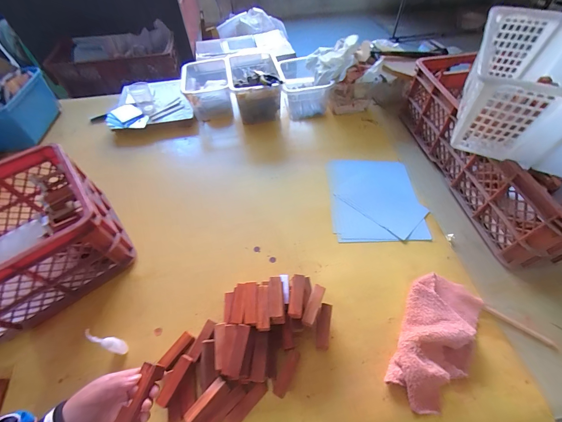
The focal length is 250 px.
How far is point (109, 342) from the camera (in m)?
0.455
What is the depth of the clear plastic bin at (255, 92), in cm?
97.4
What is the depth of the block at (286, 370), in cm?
47.5
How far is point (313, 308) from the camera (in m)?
0.481
